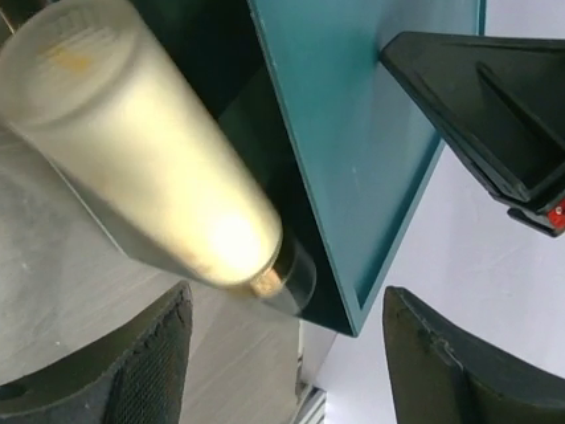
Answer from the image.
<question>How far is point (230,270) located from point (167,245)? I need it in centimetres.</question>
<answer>About 2.8 cm</answer>
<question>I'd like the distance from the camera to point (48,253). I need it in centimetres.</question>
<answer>About 28.3 cm</answer>
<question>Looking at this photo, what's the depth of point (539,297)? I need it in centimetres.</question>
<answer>About 53.9 cm</answer>
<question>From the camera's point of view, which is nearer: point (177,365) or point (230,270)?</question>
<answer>Point (177,365)</answer>
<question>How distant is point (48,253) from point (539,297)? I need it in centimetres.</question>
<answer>About 48.0 cm</answer>
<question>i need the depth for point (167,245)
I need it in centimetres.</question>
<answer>About 17.8 cm</answer>
